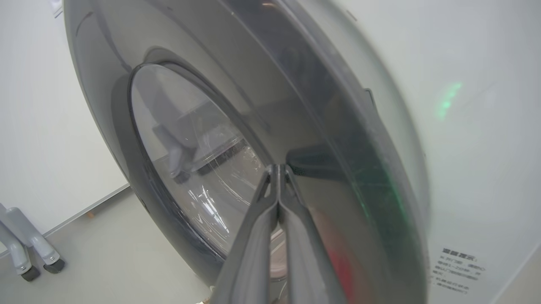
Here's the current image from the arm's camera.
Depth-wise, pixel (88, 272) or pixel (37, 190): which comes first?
pixel (88, 272)

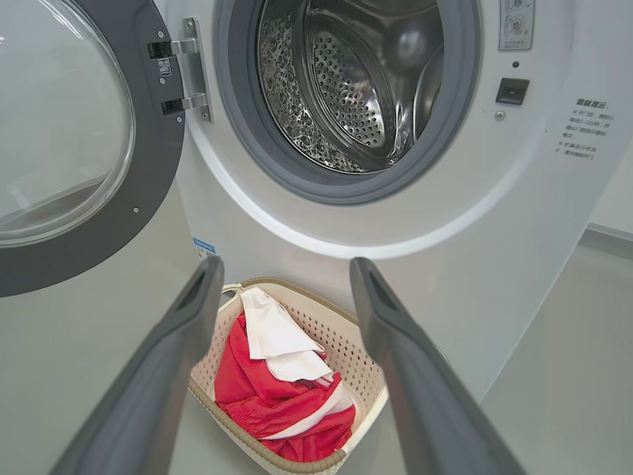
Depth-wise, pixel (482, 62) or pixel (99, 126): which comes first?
pixel (482, 62)

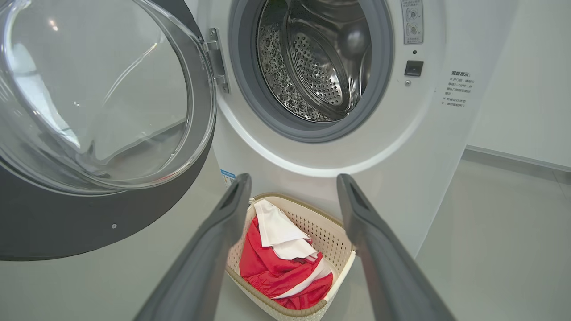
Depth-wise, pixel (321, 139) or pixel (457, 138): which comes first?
pixel (457, 138)

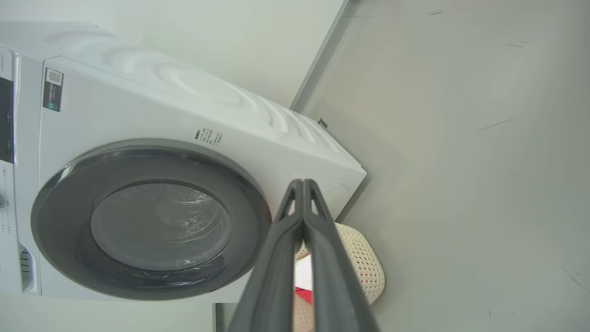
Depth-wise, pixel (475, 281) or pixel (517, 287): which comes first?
pixel (517, 287)

